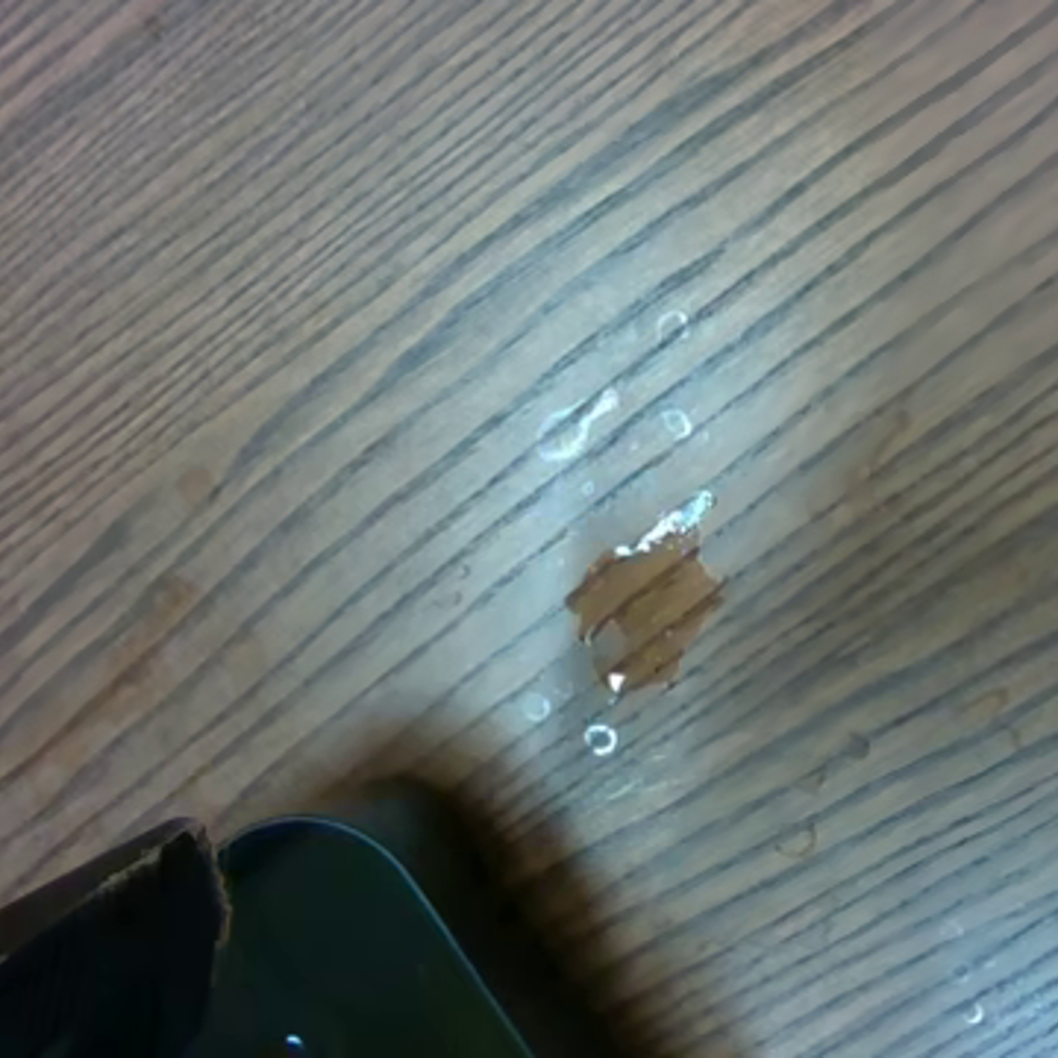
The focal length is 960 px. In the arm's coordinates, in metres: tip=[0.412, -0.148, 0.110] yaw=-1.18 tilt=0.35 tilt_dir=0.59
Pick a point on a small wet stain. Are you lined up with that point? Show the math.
Small wet stain: at (645, 601)
Spot straight below the gripper: (714, 636)
Error right in the picture ~ -0.015 m
Error up in the picture ~ 0.007 m
Picture right, in the arm's axes = (cos(yaw), sin(yaw)) = (cos(-1.18), sin(-1.18)) = (0.381, -0.925)
Picture up, in the arm's axes = (-sin(yaw), cos(yaw)) = (0.925, 0.381)
Move = error right * picture right + error up * picture up = -0.015 * (0.381, -0.925) + 0.007 * (0.925, 0.381) = (0.001, 0.017) m
Goal = tip + move = (0.412, -0.148) + (0.001, 0.017) = (0.413, -0.131) m
Length of the move = sqrt(0.001**2 + 0.017**2) = 0.017 m
Lined up (within 0.02 m)? 0.017 < 0.02, so yes
